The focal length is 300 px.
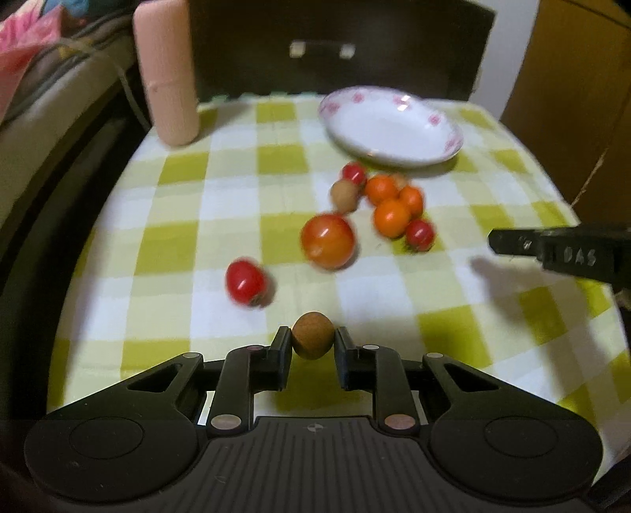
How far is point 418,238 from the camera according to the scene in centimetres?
24.4

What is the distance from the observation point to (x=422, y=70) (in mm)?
384

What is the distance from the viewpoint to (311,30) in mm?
327

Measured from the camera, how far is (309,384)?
0.609 ft

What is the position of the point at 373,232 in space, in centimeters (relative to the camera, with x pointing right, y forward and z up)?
(5.4, 26.7, 3.2)

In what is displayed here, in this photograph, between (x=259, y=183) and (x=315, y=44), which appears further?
(x=315, y=44)

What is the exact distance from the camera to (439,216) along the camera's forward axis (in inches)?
11.27

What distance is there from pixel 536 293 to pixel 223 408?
30.4 centimetres

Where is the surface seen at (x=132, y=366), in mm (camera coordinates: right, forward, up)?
(-132, 176, -72)

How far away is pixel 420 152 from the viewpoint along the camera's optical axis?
33.5cm

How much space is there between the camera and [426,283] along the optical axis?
24.0 centimetres

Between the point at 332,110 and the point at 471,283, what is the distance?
0.895 feet

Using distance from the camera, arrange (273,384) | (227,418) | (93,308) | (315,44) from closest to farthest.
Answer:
(227,418) → (273,384) → (93,308) → (315,44)

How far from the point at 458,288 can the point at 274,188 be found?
0.20 meters

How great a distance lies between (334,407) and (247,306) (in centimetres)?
9.2

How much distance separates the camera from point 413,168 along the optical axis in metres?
0.33

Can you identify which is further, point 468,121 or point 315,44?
point 468,121

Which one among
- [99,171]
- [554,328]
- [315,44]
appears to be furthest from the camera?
[315,44]

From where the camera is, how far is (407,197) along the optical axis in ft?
0.86

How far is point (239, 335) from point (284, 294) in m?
0.05

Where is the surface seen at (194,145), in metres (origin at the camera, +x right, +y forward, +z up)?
(-0.150, 0.325, 0.151)

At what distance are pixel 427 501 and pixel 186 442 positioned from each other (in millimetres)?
49
